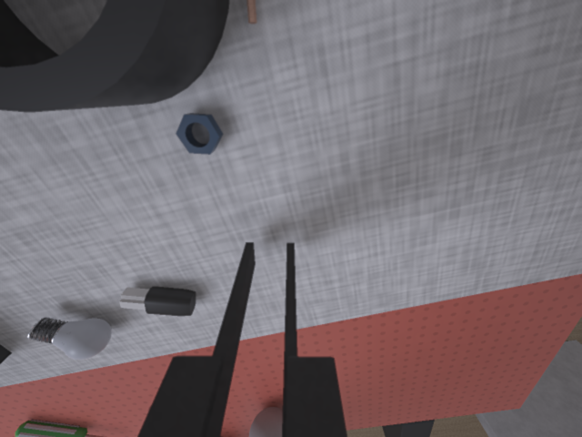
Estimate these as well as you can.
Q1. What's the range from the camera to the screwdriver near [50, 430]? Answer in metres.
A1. About 0.224 metres

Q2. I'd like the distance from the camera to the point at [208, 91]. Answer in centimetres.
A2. About 9.8 centimetres

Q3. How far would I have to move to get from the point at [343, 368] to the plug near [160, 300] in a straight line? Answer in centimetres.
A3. About 16.8 centimetres

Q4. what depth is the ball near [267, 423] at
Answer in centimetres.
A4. About 21.0 centimetres

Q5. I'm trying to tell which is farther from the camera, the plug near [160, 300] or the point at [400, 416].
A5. The point at [400, 416]

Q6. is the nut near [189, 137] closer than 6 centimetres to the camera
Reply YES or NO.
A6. NO

